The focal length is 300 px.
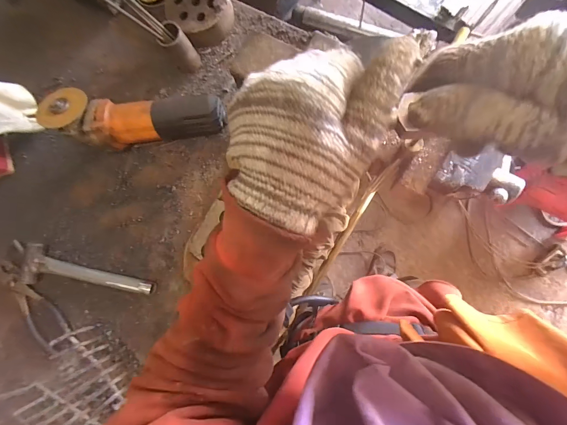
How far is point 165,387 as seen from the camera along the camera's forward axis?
24.1 centimetres

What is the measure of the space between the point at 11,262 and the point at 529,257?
62.01 inches

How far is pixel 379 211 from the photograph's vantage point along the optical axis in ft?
4.178

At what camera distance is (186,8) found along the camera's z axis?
1.614 ft

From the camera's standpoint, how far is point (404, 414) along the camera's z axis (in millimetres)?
190

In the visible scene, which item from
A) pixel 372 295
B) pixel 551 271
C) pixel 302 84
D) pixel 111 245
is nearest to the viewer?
pixel 302 84

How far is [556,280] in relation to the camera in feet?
3.750

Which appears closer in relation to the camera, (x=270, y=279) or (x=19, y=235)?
(x=270, y=279)

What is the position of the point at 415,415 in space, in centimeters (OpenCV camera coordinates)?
(8.4, 12.9, 18.9)

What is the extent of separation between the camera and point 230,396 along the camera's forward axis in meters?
0.252

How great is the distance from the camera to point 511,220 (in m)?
1.185

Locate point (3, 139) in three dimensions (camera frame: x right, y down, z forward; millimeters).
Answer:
(-500, -130, 532)

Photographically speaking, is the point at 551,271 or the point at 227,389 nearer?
the point at 227,389

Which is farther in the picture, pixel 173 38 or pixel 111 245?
pixel 111 245

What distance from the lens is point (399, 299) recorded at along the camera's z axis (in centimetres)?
43.8

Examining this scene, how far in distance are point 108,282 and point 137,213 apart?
0.401 feet

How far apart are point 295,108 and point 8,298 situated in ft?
2.113

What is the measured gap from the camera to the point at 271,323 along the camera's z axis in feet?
0.882

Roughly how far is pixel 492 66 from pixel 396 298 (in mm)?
349

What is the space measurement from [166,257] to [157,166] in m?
0.162

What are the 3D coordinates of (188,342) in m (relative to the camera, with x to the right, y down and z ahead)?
(-0.078, 0.107, 0.244)

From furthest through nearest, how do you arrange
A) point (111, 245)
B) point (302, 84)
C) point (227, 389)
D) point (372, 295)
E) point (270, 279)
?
point (111, 245)
point (372, 295)
point (227, 389)
point (270, 279)
point (302, 84)

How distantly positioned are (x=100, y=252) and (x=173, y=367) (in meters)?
0.362
